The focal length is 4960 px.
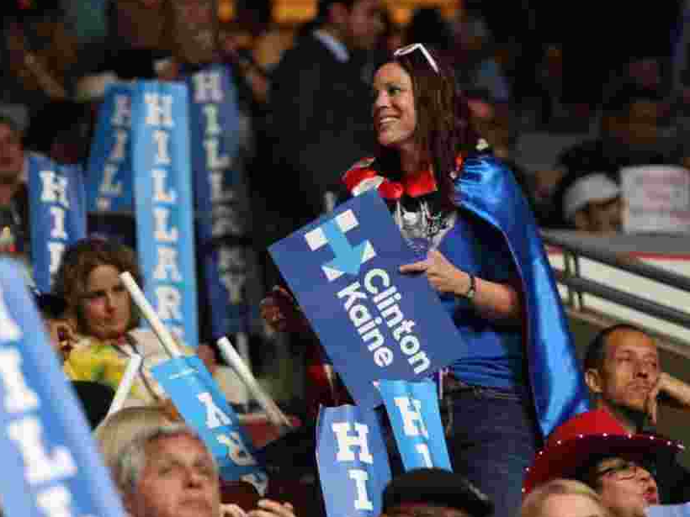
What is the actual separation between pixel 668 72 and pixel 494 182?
52.4 feet

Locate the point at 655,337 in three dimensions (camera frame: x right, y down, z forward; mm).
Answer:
(1274, 325, 20375)

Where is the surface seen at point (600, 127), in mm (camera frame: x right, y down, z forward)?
(1326, -681, 25734)

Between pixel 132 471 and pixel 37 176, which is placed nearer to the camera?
pixel 132 471

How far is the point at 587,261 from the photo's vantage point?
21343mm

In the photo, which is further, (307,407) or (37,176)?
(37,176)

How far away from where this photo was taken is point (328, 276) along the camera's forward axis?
14797 millimetres

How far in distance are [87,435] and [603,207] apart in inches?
554

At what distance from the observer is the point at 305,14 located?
1425 inches

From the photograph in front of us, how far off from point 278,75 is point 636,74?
20.0 ft

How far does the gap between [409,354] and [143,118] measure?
6.39 metres

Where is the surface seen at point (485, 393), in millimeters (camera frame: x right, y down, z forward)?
(420, 403, 14852)

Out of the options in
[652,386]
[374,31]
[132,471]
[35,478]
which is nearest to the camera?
[35,478]

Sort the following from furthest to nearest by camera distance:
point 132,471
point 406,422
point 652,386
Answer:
point 652,386
point 406,422
point 132,471

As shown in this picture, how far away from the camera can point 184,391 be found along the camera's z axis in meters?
15.5

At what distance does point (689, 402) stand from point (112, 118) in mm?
4579

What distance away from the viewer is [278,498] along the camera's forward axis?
14969mm

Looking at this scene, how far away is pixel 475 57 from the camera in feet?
101

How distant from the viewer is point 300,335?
15344mm

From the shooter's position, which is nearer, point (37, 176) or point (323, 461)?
point (323, 461)

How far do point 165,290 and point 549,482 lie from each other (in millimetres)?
6973

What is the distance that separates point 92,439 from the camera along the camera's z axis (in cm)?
1029

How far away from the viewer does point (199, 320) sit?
22344 mm
